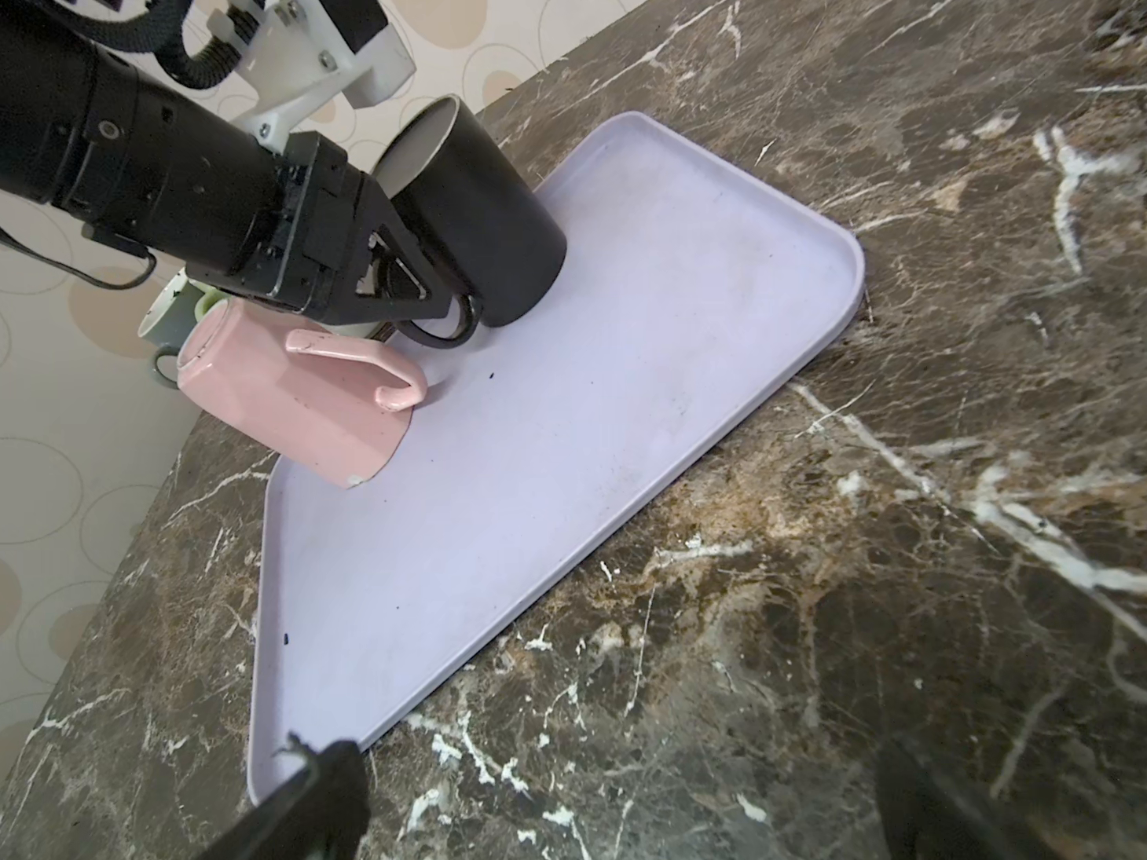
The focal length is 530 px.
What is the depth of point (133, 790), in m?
0.358
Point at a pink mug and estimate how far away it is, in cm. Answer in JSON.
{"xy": [290, 406], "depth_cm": 30.8}
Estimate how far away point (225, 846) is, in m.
0.068
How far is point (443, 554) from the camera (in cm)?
28.4
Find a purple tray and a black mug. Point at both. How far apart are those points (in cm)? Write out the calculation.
Purple tray: at (566, 486), depth ≈ 25.7 cm
Black mug: at (476, 217), depth ≈ 29.7 cm
Offset across the image ≈ 15.1 cm
Depth offset = 29.7 - 25.7 = 4.0 cm
Distance = √(offset across the image² + depth offset²) = √(15.1² + 4.0²) = 15.6 cm
